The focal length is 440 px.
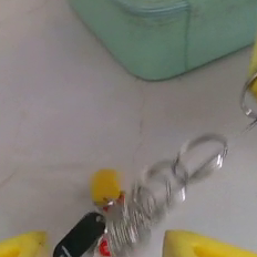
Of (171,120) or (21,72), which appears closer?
(171,120)

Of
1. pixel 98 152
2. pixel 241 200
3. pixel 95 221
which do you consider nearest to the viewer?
pixel 95 221

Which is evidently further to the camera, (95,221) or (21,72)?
(21,72)

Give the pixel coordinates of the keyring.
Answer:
(171, 177)

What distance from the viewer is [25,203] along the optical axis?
356mm

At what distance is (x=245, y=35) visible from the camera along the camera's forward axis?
0.449 metres

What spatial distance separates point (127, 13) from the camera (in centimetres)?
39.2

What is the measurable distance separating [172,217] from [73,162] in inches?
3.83

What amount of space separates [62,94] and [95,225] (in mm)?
159

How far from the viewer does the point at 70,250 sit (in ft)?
1.028

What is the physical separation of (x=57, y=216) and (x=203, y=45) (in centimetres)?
21.4

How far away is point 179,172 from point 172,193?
0.069 ft

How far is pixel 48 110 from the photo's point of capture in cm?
42.4

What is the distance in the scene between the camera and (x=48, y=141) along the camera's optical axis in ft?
1.307

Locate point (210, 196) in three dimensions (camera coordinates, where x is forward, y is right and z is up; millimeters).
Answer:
(354, 64, -53)

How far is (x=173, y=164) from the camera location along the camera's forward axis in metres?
0.376

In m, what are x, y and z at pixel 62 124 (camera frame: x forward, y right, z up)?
(0.411, -0.063, 0.004)

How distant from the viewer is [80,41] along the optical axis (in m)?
0.491
